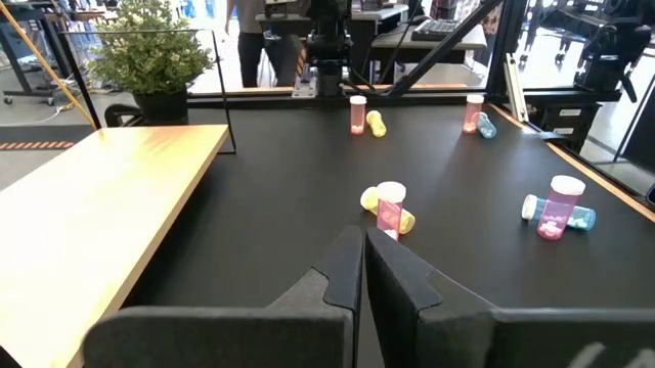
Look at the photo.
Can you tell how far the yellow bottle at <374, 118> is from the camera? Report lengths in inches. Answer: 22.8 in
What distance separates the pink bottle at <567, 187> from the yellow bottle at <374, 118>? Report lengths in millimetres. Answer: 331 mm
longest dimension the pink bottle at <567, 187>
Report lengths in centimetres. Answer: 6.5 cm
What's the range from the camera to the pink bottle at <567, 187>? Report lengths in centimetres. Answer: 31.0 cm
